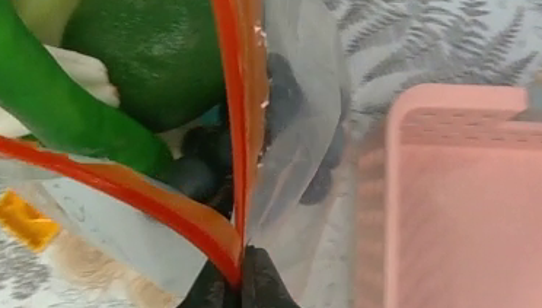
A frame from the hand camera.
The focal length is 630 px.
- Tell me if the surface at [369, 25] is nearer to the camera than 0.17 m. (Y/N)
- N
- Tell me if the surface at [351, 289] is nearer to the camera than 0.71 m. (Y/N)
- Y
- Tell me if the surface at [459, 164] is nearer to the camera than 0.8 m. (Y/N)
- Y
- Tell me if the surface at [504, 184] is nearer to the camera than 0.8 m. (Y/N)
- Y
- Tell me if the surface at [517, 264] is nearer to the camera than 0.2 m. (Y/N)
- N
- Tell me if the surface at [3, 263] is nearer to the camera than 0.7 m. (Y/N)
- Y
